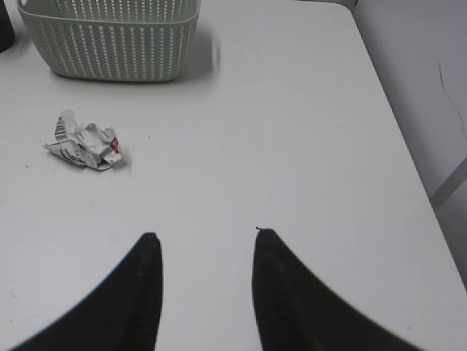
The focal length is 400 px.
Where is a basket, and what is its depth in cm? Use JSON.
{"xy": [108, 48], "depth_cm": 45.6}
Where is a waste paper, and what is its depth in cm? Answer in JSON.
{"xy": [84, 145], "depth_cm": 41.1}
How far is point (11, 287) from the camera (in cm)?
33.6
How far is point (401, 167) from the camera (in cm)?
45.0
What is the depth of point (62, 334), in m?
0.069
